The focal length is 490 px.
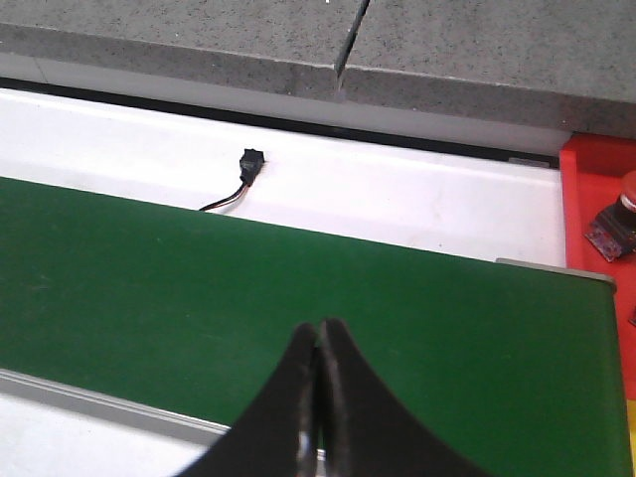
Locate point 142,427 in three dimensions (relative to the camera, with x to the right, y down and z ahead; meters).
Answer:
(-0.121, 0.141, 0.346)

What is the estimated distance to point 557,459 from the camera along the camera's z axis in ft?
0.879

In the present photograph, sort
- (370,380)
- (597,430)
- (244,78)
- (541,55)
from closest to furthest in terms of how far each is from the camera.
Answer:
(370,380)
(597,430)
(541,55)
(244,78)

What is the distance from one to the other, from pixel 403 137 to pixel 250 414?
18.33 inches

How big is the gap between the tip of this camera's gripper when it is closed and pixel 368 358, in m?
0.197

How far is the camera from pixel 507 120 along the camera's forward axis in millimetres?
444

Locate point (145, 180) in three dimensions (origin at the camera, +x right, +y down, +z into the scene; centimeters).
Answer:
(-17.2, -4.7, 49.7)

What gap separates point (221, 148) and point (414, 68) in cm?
21.5

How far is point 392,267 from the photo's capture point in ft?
1.122

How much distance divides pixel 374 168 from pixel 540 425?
284mm

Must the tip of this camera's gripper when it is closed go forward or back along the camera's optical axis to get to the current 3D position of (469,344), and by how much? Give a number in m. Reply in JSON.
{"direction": "forward", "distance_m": 0.191}

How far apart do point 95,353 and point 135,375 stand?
32 mm

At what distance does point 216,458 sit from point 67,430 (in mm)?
355

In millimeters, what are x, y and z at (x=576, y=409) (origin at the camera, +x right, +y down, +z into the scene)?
(150, 105, 283)

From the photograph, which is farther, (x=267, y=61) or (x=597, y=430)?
(x=267, y=61)

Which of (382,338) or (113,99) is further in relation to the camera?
(113,99)

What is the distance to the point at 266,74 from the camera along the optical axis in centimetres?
46.8

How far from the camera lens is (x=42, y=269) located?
1.162 ft

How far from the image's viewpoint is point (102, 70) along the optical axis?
0.546 m

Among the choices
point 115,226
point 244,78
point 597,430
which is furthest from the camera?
point 244,78

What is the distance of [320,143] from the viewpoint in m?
0.519

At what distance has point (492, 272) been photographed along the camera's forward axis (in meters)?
0.336

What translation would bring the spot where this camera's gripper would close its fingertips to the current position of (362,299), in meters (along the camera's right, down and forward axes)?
(0.029, 0.017, 0.212)

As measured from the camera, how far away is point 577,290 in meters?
0.326

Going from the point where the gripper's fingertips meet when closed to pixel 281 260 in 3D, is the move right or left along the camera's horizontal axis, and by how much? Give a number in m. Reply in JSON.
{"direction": "left", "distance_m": 0.027}

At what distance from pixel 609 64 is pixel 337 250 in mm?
297

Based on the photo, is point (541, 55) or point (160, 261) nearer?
point (160, 261)
